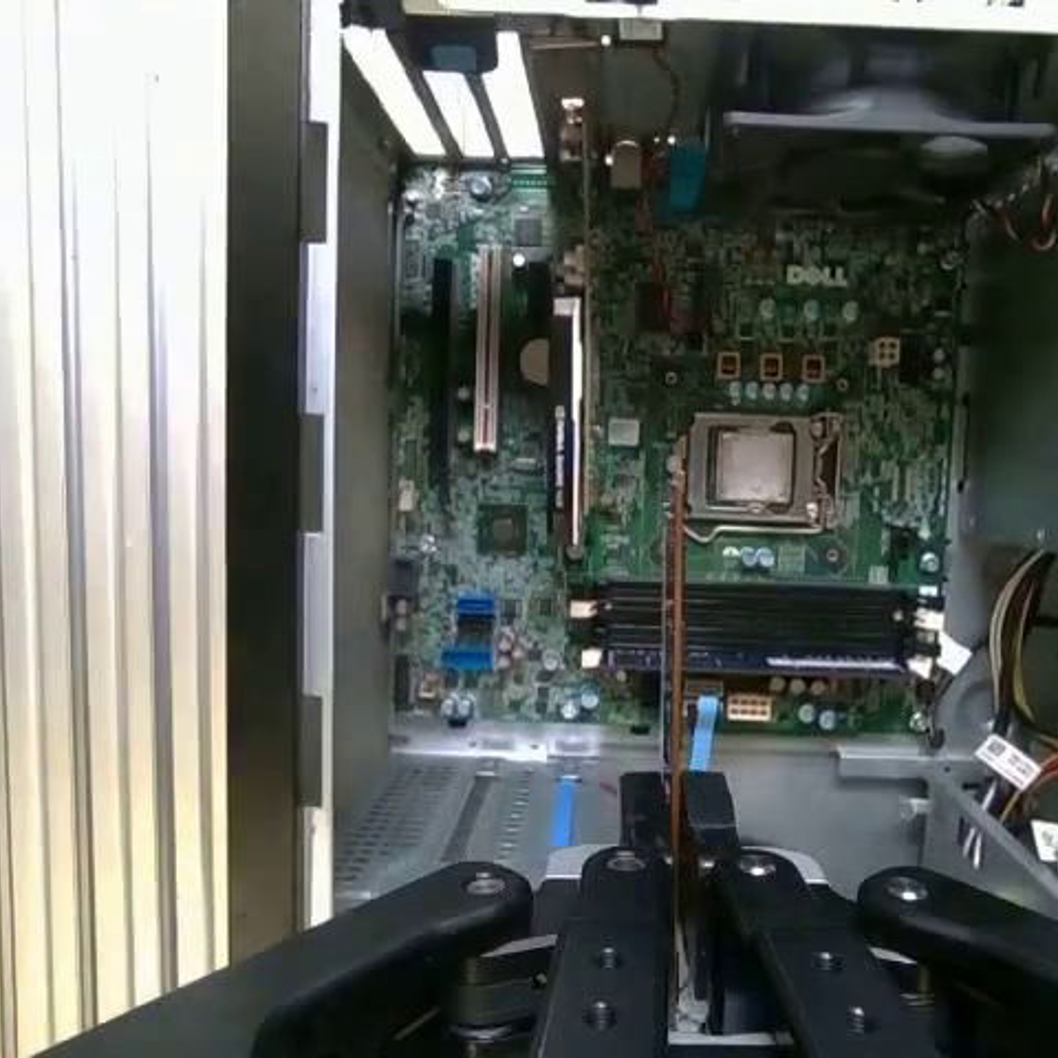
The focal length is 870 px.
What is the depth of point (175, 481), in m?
0.400
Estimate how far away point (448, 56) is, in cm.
24.9
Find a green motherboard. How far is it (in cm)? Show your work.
Pixel: (807, 329)
Endpoints: (394, 441), (949, 465)
Size in the image = √((949 - 394)² + (465 - 441)²) = 556 px
Real size ≈ 24.4 cm
Depth = focal length · real size / size in the image = 870 · 24.4 / 556 = 38.2 cm
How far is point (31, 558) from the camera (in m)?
0.410
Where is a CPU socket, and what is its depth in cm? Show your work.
Pixel: (754, 463)
Endpoints: (691, 470), (816, 470)
Size in the image = 816 - 691 = 125 px
Real size ≈ 5.4 cm
Depth = focal length · real size / size in the image = 870 · 5.4 / 125 = 37.6 cm
